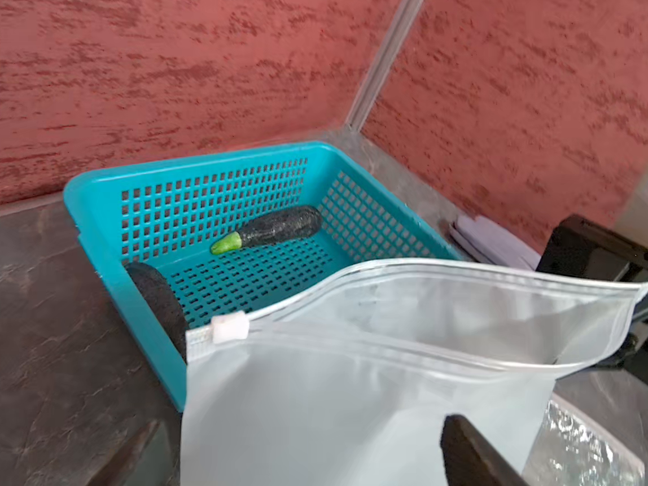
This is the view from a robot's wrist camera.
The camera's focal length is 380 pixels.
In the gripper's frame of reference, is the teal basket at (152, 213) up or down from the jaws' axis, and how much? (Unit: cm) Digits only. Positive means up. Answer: -7.1
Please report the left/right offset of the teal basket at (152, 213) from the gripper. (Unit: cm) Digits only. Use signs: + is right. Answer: -14.6
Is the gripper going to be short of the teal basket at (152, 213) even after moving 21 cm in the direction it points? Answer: Yes.
